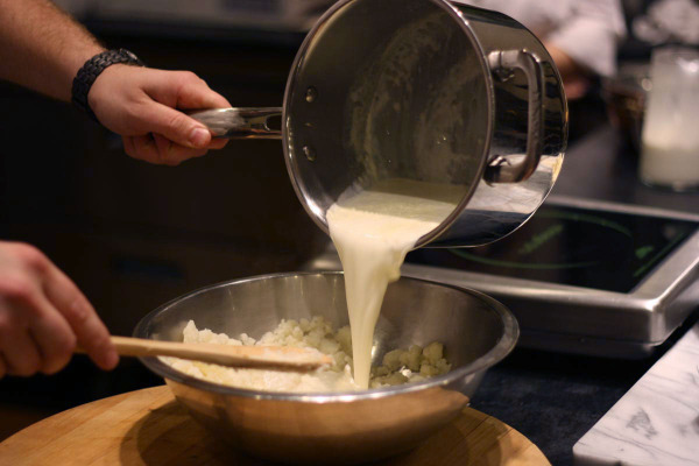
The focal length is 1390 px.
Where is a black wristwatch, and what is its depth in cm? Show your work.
Pixel: (94, 71)
Edges: (72, 101), (124, 49)
Apparent span = sqrt((124 - 72)**2 + (101 - 49)**2) = 74 px
Actual span ~ 6.6 cm
Depth = focal length * actual span / apparent span = 1390 * 6.6 / 74 = 124.0 cm
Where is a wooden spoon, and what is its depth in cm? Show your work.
Pixel: (225, 353)
Edges: (76, 348), (332, 362)
Apparent span = sqrt((332 - 76)**2 + (362 - 348)**2) = 256 px
Actual span ~ 17.7 cm
Depth = focal length * actual span / apparent span = 1390 * 17.7 / 256 = 96.1 cm
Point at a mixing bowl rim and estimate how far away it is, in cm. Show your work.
Pixel: (329, 397)
Edges: (140, 359), (514, 345)
Apparent span = sqrt((514 - 140)**2 + (359 - 345)**2) = 374 px
Actual span ~ 25.9 cm
Depth = focal length * actual span / apparent span = 1390 * 25.9 / 374 = 96.3 cm
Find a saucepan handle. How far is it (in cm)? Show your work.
Pixel: (534, 115)
Edges: (516, 182), (523, 50)
Apparent span = sqrt((523 - 516)**2 + (182 - 50)**2) = 132 px
Actual span ~ 9.2 cm
Depth = focal length * actual span / apparent span = 1390 * 9.2 / 132 = 96.9 cm
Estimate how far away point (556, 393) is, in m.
1.147
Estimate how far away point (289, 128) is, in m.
1.110
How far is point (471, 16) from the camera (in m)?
0.990
